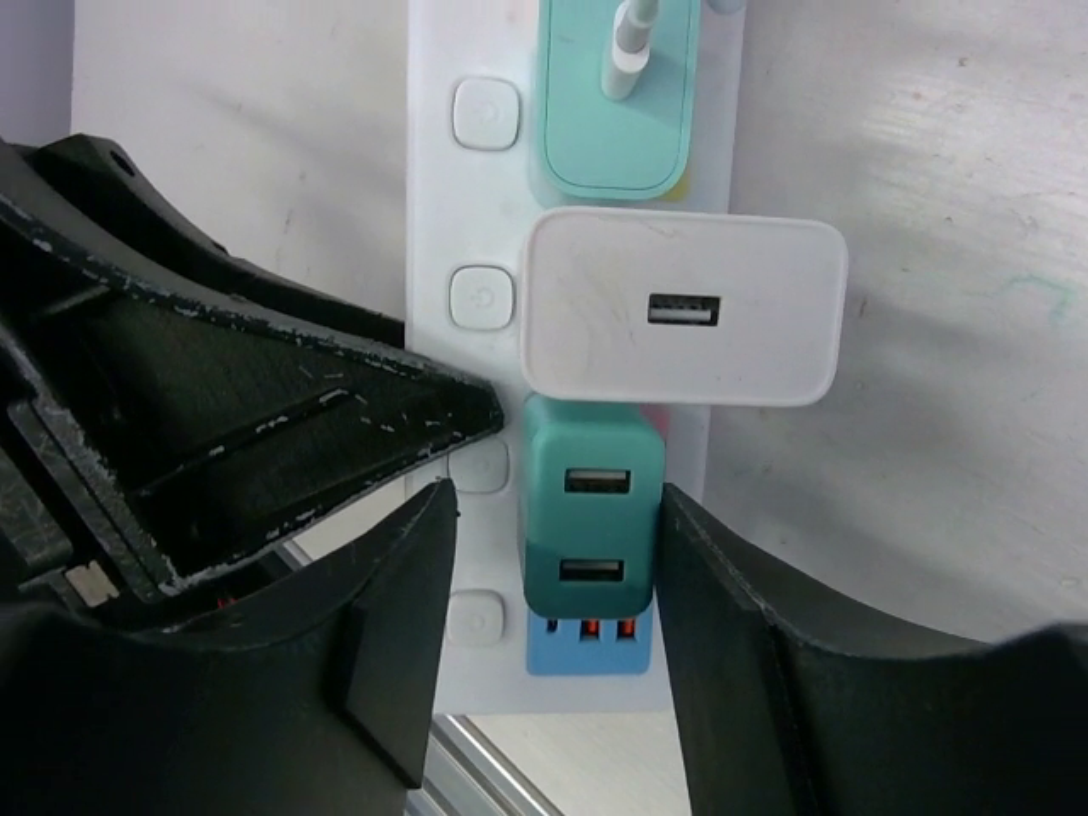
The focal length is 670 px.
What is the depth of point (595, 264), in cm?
11.2
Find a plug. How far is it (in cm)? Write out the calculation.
Position in the image: (589, 527)
Edges: (520, 506), (658, 512)
Apparent size = √((658 - 520)² + (512 - 506)²) = 138 px
Real size ≈ 2.7 cm
Depth = focal length · real size / apparent size = 670 · 2.7 / 138 = 13.1 cm
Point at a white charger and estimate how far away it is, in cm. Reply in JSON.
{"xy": [680, 315], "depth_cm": 11.3}
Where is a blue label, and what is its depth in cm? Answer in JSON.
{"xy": [587, 650], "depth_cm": 16.2}
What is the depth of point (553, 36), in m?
0.124
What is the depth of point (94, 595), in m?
0.134
